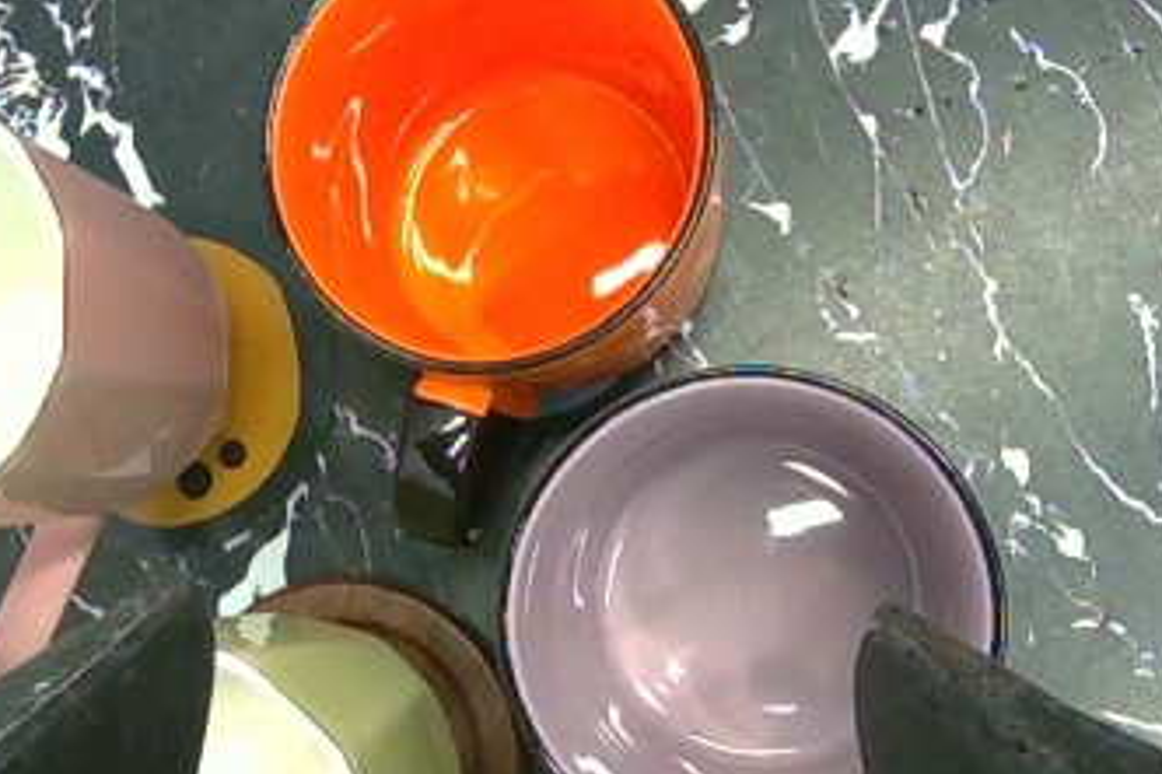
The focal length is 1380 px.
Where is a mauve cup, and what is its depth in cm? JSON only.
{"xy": [712, 548], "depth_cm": 32.2}
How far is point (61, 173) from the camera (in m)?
0.250
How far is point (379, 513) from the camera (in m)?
0.347
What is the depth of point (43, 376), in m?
0.239
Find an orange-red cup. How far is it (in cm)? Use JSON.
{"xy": [491, 103], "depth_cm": 33.1}
